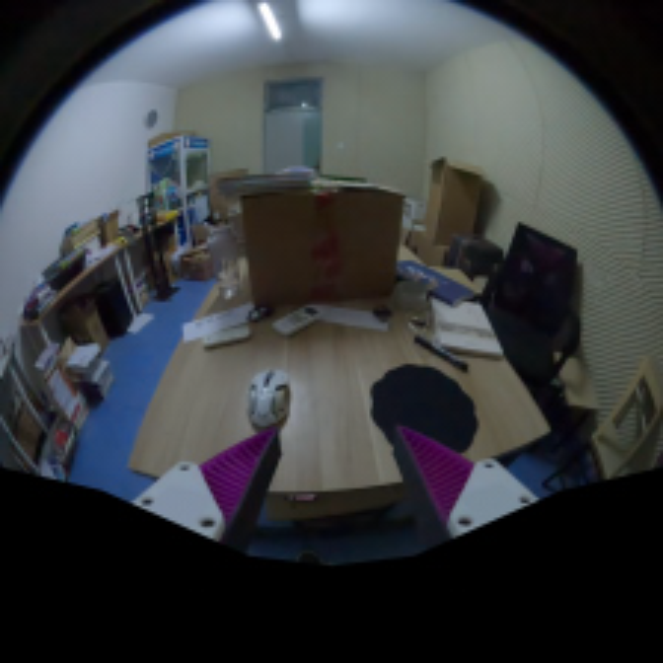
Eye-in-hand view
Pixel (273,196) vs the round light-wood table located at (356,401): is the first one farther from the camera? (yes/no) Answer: yes
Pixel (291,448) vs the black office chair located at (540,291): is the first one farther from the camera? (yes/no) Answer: no
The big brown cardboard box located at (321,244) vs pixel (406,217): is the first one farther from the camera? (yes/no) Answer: no
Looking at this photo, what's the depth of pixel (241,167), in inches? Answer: Looks like 121.4 inches.
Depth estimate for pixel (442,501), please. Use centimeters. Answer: Its depth is about 7.3 centimeters.
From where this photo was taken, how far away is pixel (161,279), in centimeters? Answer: Around 225.5 centimeters.
